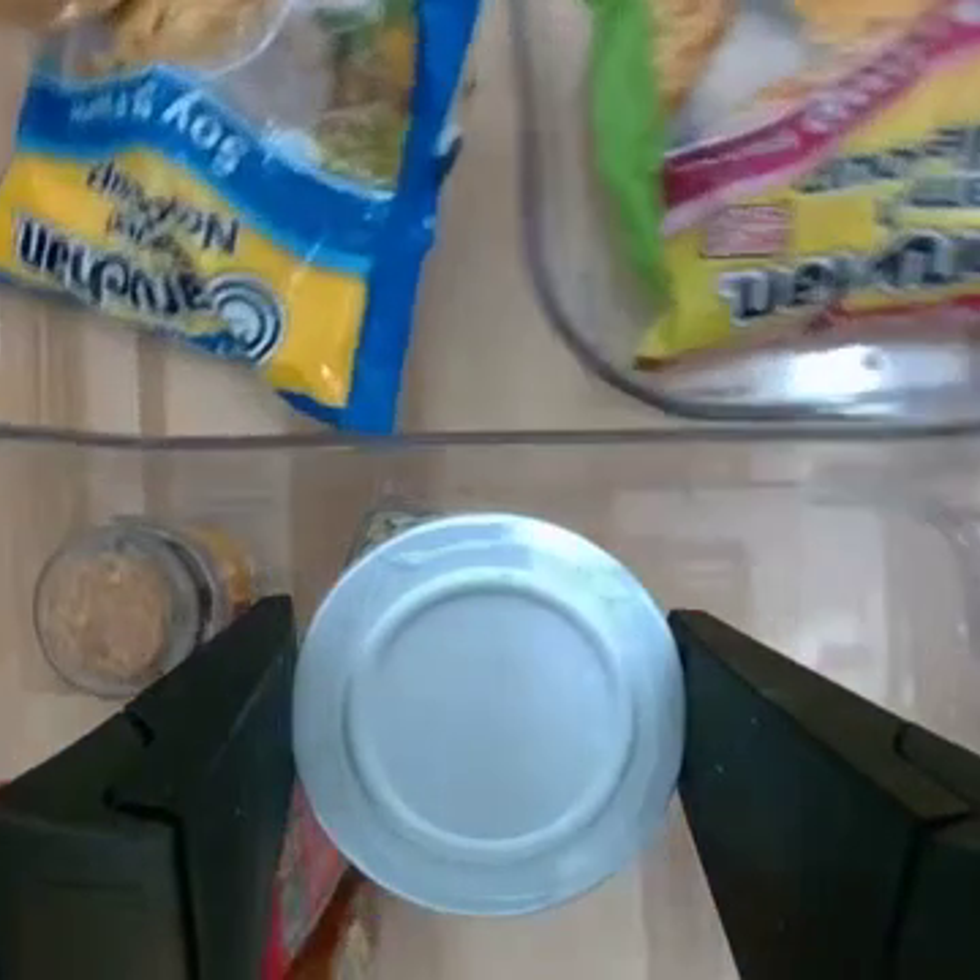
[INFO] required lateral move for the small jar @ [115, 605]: left
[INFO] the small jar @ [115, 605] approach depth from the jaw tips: 7.7 cm
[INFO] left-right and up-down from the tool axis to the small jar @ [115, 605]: left by 7.4 cm, then down by 3.6 cm
